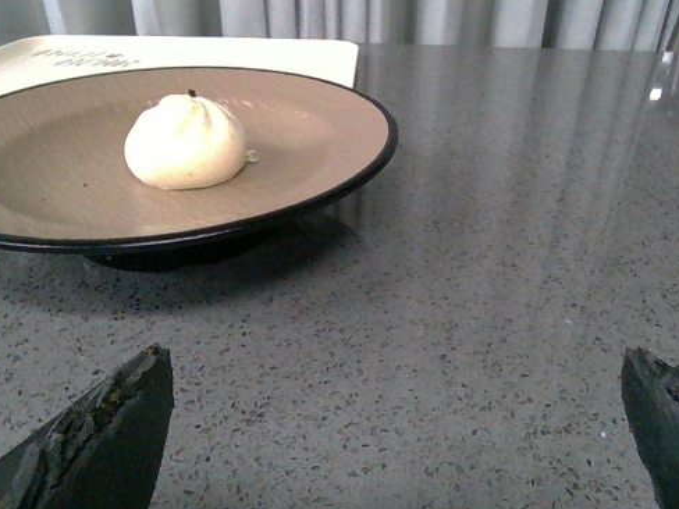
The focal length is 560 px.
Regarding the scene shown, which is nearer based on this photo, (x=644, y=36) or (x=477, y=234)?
(x=477, y=234)

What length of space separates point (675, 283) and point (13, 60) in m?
0.633

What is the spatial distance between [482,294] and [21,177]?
222 millimetres

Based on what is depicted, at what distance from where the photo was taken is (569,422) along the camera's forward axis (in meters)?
0.179

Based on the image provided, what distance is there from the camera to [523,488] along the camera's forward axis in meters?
0.158

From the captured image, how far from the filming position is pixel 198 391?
0.617 feet

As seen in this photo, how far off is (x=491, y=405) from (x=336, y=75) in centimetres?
40.4

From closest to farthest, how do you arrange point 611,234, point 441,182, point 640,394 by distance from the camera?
1. point 640,394
2. point 611,234
3. point 441,182

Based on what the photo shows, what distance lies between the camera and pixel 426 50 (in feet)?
2.150

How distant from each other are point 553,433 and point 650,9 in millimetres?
652

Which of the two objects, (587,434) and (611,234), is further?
(611,234)

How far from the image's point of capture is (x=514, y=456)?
0.549 ft

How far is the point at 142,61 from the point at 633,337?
535 millimetres

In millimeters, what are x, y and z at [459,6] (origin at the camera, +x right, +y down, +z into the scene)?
(147, -304, 666)

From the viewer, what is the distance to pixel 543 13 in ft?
2.165

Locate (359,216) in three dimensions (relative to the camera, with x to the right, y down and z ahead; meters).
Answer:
(0.011, -0.021, 0.296)

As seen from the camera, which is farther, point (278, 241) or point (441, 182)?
point (441, 182)

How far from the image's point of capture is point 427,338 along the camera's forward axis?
21.2 cm

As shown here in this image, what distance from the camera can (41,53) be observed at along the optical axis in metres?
0.599

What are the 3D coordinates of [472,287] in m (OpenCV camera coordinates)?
(0.058, 0.014, 0.242)

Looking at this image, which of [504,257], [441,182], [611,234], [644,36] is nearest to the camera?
[504,257]

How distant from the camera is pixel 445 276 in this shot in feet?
0.816

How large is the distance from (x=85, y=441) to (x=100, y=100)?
0.301 metres
